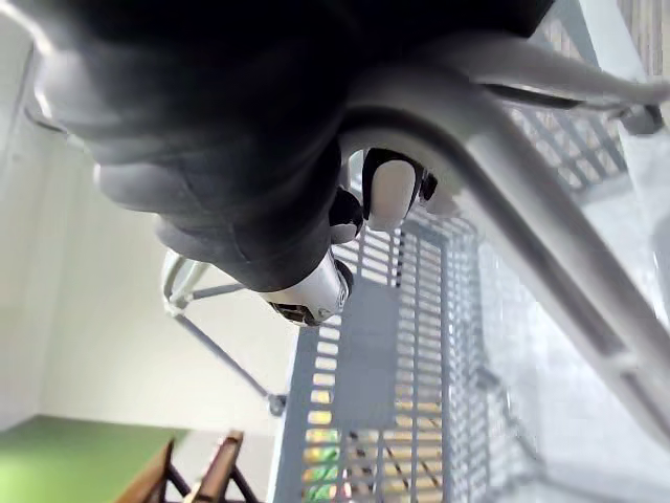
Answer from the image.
[request] What's the as-the-crow-flies distance from the surface at (496, 213) to the surface at (437, 131) (cm)? Answer in JSON.
[reply] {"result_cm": 2.0}
[request] What's the as-the-crow-flies distance from the surface at (539, 214) to the surface at (400, 345) (cm)? Answer in JSON.
[reply] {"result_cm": 29.0}
[request] What's the as-the-crow-flies distance from the surface at (510, 184) to the surface at (602, 85) (cm)? Answer in JSON.
[reply] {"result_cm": 6.6}
[request] Which one's nearer, the surface at (602, 85) or the surface at (255, 241)? Answer in JSON.
[reply] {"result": "surface at (255, 241)"}
[request] What's the z-distance of the surface at (400, 345) from the camera (cm)? Answer in JSON.
[reply] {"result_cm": 33.2}
[request] Estimate the distance between the camera and the surface at (437, 131). (in cm) Answer in JSON.
[reply] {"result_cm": 6.4}
